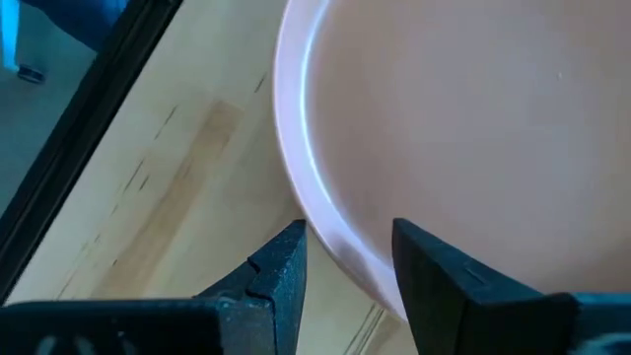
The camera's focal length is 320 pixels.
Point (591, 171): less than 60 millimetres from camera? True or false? False
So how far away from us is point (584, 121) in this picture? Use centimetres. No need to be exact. Roughly 12 centimetres
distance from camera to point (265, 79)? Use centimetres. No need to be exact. Roughly 13 centimetres
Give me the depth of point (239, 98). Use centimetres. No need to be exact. Roughly 13 centimetres
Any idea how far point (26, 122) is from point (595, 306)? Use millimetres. Roughly 203 millimetres
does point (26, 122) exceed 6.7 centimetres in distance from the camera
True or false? True
